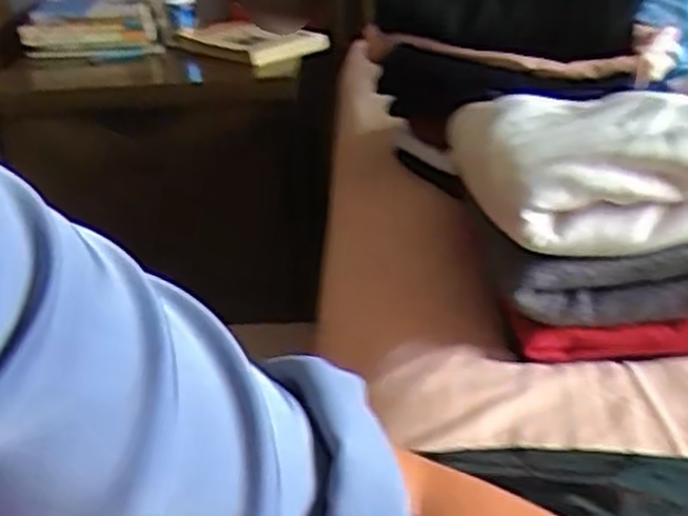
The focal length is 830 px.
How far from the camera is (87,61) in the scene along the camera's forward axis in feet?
5.582

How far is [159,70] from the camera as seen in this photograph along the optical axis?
70.59 inches

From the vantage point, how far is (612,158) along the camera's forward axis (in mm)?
556

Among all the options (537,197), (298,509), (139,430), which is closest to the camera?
(139,430)

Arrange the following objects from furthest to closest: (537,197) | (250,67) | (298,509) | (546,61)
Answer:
(250,67), (546,61), (537,197), (298,509)

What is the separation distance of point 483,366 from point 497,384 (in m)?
0.025

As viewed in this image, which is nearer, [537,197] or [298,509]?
[298,509]

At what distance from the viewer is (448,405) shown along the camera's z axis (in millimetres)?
555

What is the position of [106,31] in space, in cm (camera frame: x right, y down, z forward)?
(-46.8, -44.4, 169.0)

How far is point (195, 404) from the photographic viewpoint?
237 millimetres

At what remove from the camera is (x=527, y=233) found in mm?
564

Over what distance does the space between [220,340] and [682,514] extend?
12.35 inches

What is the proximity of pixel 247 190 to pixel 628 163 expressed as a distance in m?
1.250

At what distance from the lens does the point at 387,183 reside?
3.618ft

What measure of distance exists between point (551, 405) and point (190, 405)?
14.84 inches

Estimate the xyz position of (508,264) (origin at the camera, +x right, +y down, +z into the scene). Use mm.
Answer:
(116, 6, 584)

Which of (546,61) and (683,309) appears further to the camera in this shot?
(546,61)

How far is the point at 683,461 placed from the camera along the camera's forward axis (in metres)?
0.483

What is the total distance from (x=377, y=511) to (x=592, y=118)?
45.8 centimetres

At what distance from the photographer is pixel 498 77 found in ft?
2.919

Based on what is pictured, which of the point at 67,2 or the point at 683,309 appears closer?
the point at 683,309

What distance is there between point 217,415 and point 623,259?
16.47 inches

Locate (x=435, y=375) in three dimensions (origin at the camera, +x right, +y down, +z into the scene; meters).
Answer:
(0.065, 0.084, 0.583)
